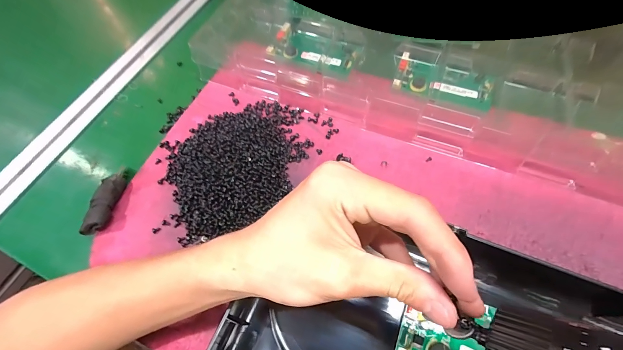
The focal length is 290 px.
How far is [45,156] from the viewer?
32.5cm

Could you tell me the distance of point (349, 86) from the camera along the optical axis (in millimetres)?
331

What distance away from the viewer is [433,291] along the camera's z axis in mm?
137

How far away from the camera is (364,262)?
0.14 m

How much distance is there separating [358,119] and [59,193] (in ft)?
1.10

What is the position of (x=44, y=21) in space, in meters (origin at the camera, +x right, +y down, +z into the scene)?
(-0.755, -0.433, 0.826)

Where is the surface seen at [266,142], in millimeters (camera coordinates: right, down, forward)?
(-45, -32, 293)

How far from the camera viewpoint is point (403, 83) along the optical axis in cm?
32.9

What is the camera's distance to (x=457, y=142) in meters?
0.29

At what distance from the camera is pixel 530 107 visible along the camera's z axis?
30.2 centimetres

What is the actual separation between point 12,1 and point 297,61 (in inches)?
33.27

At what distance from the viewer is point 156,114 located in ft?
1.13

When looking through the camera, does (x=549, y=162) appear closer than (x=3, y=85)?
Yes

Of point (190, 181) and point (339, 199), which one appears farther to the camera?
point (190, 181)

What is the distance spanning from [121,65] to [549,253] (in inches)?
19.97

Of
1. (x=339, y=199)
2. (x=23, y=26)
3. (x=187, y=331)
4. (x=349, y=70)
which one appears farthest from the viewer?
(x=23, y=26)

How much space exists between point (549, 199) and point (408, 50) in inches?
8.44

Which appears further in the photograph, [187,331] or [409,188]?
[409,188]

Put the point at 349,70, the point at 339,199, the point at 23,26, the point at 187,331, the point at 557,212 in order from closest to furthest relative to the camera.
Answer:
1. the point at 339,199
2. the point at 187,331
3. the point at 557,212
4. the point at 349,70
5. the point at 23,26

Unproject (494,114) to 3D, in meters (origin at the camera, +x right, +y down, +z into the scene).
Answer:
(0.192, -0.064, 0.308)

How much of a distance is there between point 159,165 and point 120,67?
0.586 feet

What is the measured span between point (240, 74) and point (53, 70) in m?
0.96

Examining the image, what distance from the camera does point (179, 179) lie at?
0.28 metres
